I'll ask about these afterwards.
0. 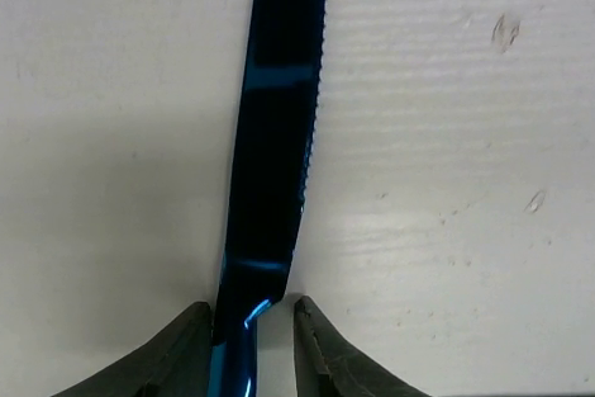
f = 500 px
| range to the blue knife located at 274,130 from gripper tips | 5.6 cm. |
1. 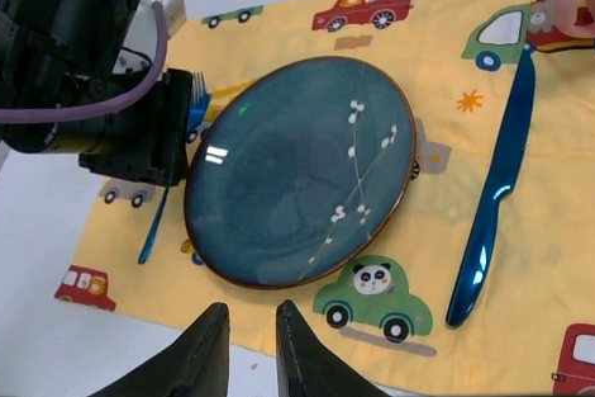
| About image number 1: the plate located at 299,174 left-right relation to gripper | Right. |
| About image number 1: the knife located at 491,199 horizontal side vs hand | Right. |
